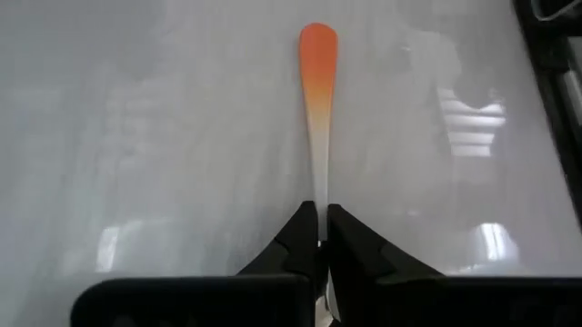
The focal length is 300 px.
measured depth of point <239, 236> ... 4.0 in
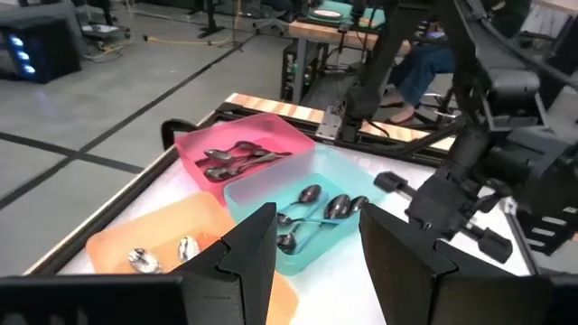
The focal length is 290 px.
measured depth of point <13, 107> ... 89.4 in
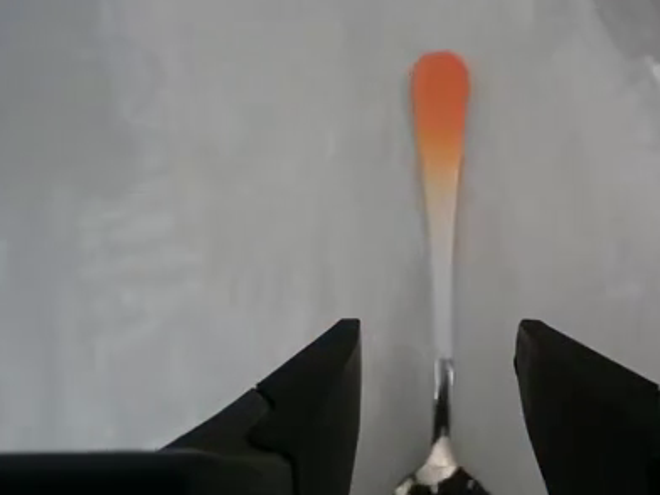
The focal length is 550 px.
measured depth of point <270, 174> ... 6.3 in
